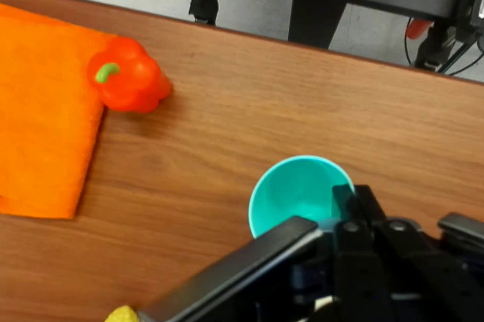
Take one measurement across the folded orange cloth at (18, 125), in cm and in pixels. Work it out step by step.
Actual size ≈ 16.3 cm
Opposite edges: (7, 212), (34, 14)
Size in the image = √((34 − 7)² + (212 − 14)²) = 200 px
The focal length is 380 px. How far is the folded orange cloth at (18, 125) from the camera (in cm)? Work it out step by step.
Distance = focal length × actual size / size in the image = 380 × 16.3 / 200 = 31.0 cm
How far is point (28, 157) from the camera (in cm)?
30.5
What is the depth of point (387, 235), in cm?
12.6
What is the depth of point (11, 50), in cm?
30.5
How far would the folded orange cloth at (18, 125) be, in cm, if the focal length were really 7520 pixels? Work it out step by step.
Distance = focal length × actual size / size in the image = 7520 × 16.3 / 200 = 612.9 cm
